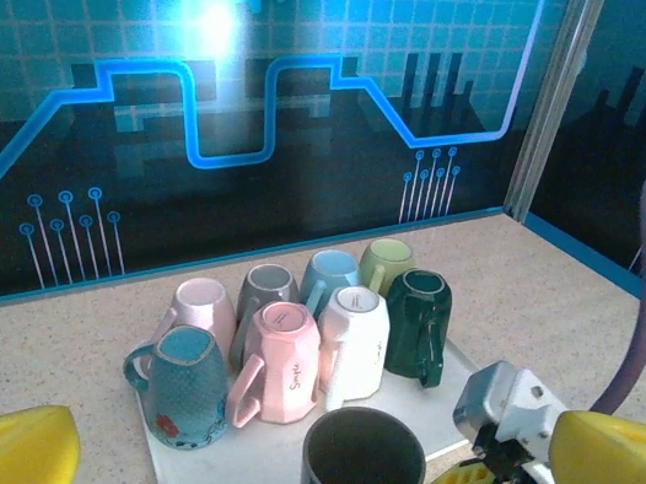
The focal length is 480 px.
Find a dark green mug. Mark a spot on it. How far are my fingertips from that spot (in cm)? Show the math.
Where the fingertips would meet: at (312, 435), depth ~ 9.3 cm
Dark green mug: at (419, 296), depth ~ 52.0 cm
Forward = object depth - fingertip depth = 52.0 - 9.3 = 42.7 cm
Right of the fingertips ~ 12.2 cm
Down from the fingertips ~ 0.6 cm
Straight-line distance = sqrt(forward**2 + right**2 + down**2) = sqrt(42.7**2 + 12.2**2 + 0.6**2) = 44.4 cm
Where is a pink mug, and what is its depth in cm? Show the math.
Location: (276, 383)
Opposite edges: (270, 421), (277, 302)
Span in the image = sqrt((277 - 270)**2 + (421 - 302)**2) = 119 px
Real span ~ 12.4 cm
Distance from the camera = focal length * real span / span in the image = 480 * 12.4 / 119 = 50.0 cm
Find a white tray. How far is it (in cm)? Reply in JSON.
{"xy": [254, 460], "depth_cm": 46.3}
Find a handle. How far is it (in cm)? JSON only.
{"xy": [238, 414], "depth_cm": 48.3}
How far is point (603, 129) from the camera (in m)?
0.817
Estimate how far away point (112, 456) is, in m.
0.458
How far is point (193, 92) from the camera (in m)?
0.631
